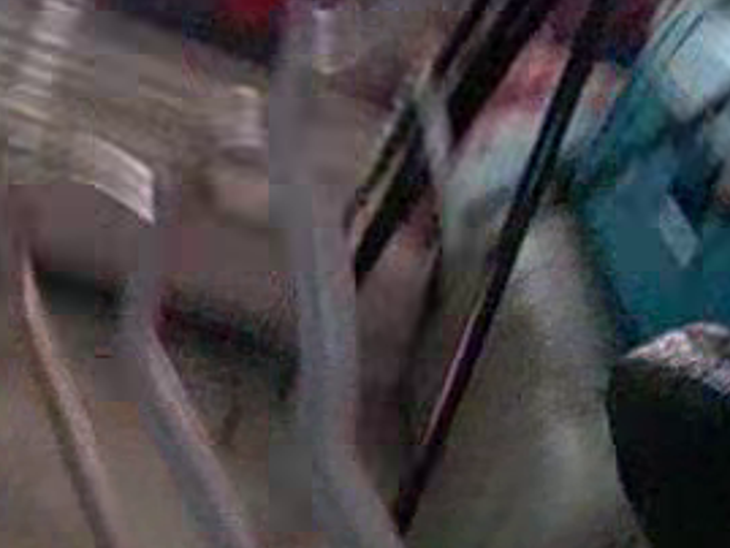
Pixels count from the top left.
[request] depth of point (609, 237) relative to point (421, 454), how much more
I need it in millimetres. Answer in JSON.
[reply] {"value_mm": 313}
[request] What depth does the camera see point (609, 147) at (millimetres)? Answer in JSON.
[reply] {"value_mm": 1158}
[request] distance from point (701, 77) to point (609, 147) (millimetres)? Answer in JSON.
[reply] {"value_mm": 131}
